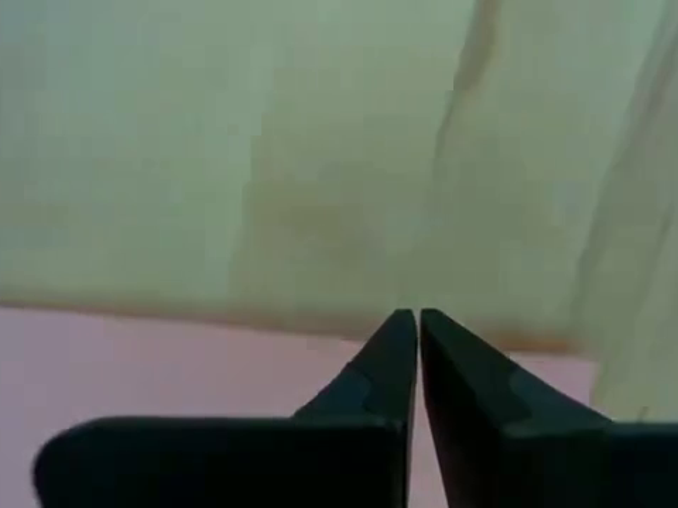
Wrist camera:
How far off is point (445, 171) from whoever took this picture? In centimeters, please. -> 12.2 centimeters
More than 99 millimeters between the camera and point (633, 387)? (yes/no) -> yes
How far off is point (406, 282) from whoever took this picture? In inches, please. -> 5.0 inches
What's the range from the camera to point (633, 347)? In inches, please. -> 5.1 inches
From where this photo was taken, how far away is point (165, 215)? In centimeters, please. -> 12.5 centimeters
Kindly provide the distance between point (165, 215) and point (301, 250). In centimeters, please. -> 3.7 centimeters
